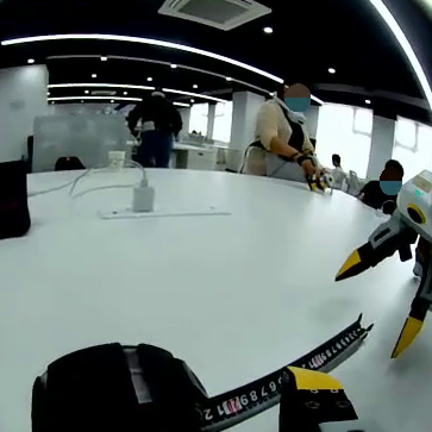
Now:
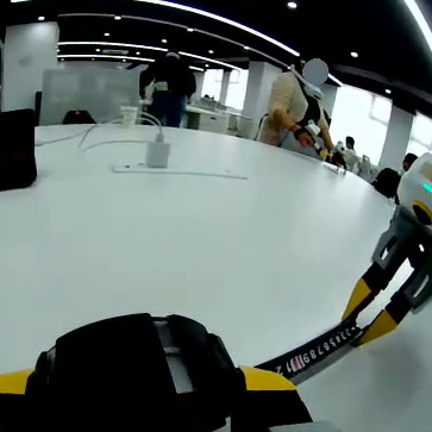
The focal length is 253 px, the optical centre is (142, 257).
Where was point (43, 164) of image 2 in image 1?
[36, 214]
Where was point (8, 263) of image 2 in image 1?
[7, 308]
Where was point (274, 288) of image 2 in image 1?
[256, 317]
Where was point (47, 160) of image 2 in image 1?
[39, 209]
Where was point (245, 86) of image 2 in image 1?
[231, 117]
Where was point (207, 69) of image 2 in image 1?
[193, 104]
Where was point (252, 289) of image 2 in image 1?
[235, 321]
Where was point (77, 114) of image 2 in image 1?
[68, 160]
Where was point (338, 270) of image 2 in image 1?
[324, 292]
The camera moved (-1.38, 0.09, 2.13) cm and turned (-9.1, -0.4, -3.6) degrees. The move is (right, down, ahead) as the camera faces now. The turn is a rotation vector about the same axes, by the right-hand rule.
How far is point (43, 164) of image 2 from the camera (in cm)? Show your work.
In image 1: (36, 214)
Lens distortion: too large to triangulate
Depth by eye ≈ 47.2 cm
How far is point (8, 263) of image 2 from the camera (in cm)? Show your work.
In image 1: (7, 308)
Lens distortion: too large to triangulate
Depth by eye ≈ 23.1 cm
